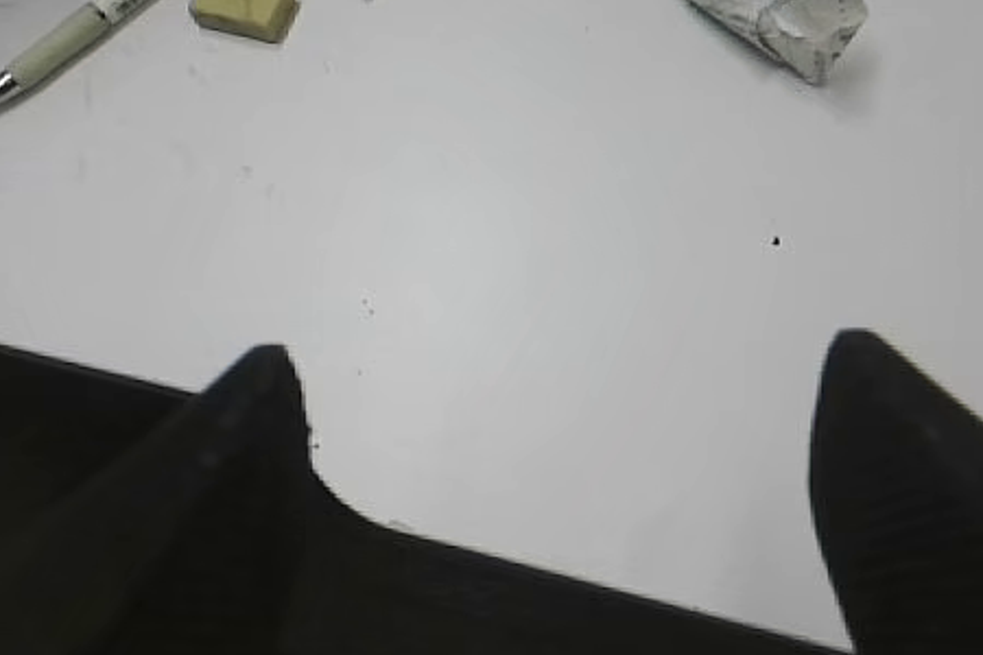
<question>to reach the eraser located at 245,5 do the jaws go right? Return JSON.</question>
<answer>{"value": false}</answer>
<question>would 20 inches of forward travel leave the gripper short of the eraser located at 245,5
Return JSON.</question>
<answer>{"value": false}</answer>
